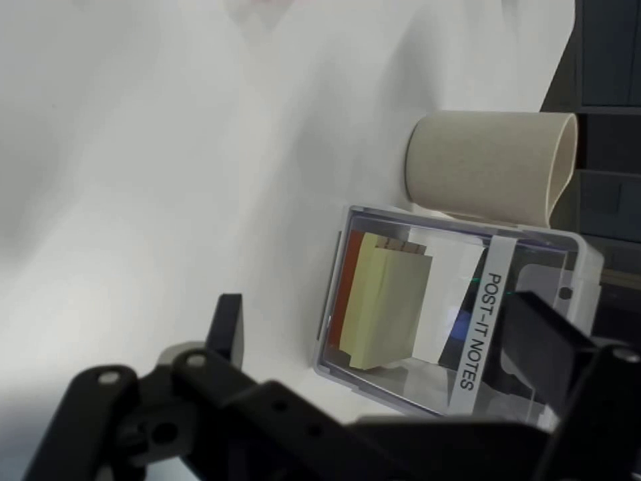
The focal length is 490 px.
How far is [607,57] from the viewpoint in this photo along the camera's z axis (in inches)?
153.07

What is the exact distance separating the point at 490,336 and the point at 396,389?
0.230 feet

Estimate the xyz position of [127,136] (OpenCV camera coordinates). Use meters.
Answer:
(-0.073, -0.039, 0.181)

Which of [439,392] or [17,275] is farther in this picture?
[439,392]

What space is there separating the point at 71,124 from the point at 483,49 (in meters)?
0.42

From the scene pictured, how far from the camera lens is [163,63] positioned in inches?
7.39

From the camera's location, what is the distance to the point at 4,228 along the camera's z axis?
150 mm

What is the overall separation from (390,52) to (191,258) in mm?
204

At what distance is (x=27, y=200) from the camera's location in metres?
0.15

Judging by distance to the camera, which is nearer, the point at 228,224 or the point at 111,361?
the point at 111,361

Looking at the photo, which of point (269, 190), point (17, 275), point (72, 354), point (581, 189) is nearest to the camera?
point (17, 275)

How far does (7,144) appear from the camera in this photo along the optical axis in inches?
5.76

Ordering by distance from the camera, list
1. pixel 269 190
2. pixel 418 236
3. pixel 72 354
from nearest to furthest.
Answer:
pixel 72 354 < pixel 269 190 < pixel 418 236

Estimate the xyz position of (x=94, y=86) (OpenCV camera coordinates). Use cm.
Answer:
(-7.9, -5.4, 16.6)

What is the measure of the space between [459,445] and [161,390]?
0.07 metres

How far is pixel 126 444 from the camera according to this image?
0.10 m

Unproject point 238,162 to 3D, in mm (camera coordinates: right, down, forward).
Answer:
(-39, -37, 233)

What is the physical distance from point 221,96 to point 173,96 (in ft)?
0.09

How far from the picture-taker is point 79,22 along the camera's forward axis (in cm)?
15.8

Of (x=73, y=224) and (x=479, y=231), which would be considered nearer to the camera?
(x=73, y=224)

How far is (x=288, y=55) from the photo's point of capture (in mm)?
248

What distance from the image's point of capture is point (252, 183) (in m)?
0.24

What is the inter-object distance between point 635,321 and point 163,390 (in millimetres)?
5885
